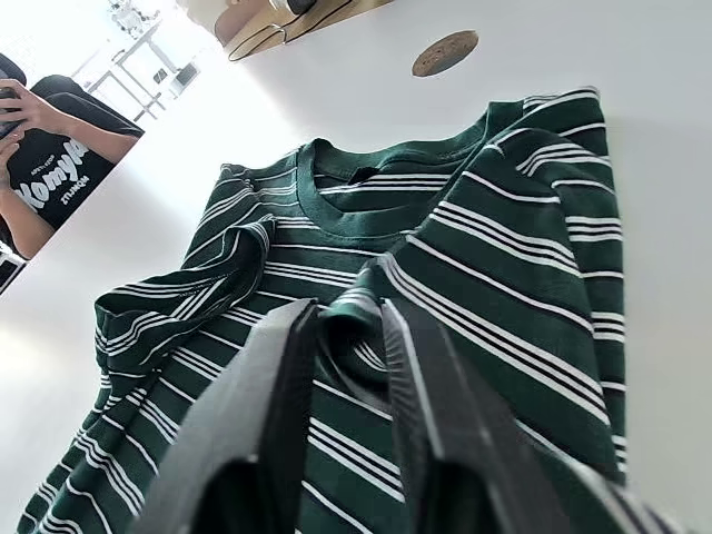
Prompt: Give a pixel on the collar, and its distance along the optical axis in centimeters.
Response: (368, 189), 21.0 centimeters

